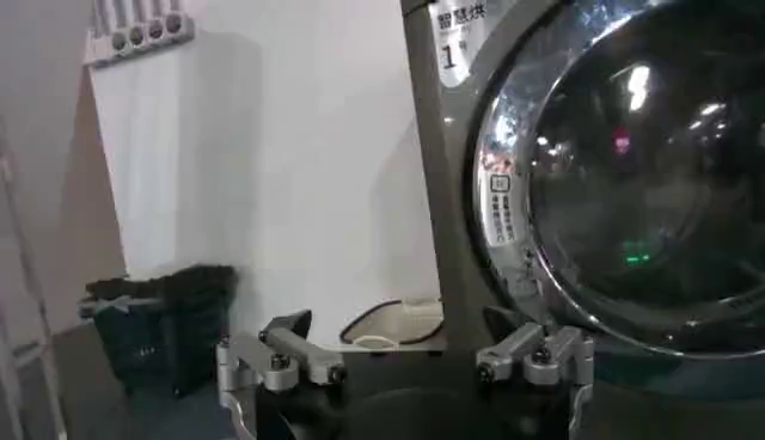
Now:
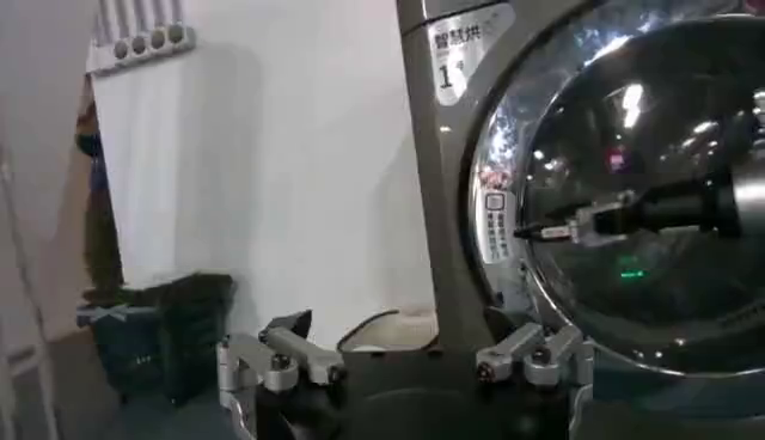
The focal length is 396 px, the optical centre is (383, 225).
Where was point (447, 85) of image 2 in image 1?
[451, 66]
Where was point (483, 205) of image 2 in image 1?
[488, 187]
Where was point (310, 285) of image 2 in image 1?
[312, 275]
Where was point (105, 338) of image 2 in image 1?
[108, 330]
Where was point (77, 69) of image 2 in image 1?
[74, 60]
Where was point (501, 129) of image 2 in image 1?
[504, 113]
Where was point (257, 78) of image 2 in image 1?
[257, 67]
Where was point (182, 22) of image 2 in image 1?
[180, 11]
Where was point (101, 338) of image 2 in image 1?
[103, 330]
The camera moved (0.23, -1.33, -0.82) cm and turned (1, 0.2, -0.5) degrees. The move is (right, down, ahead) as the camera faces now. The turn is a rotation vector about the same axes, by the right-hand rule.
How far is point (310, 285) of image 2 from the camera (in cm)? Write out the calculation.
Match in image 1: (312, 275)
Lens distortion: small
Without the rotation = (312, 275) rotated by (-1, -0.2, 0.5) degrees = (310, 281)
Parallax in y = 281 - 285 = -4 px, too small to triangulate
Estimated depth ~ 159.4 cm
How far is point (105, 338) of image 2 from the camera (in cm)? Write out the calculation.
Match in image 1: (108, 330)
Lens distortion: small
Without the rotation = (108, 330) rotated by (-1, -0.2, 0.5) degrees = (104, 335)
Parallax in y = 335 - 338 = -3 px, too small to triangulate
Estimated depth ~ 141.9 cm
